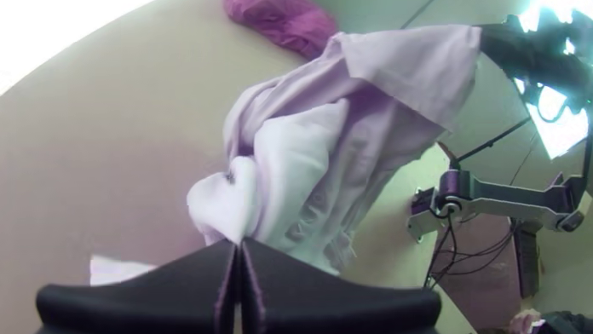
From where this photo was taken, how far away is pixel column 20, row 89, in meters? Around 0.264 meters
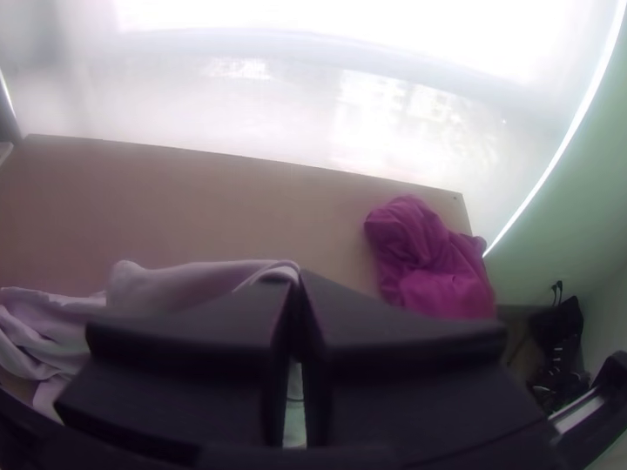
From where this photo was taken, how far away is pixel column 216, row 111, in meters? Around 0.678 meters
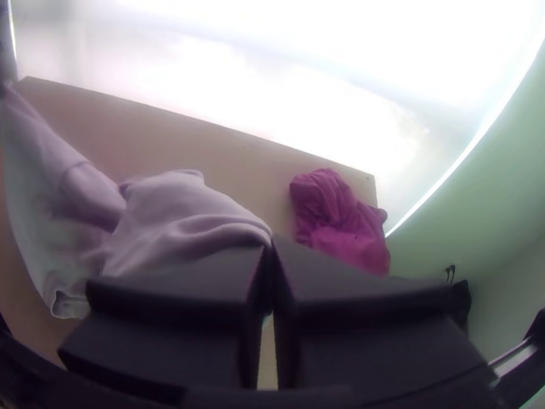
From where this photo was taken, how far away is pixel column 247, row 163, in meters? Around 0.543 meters
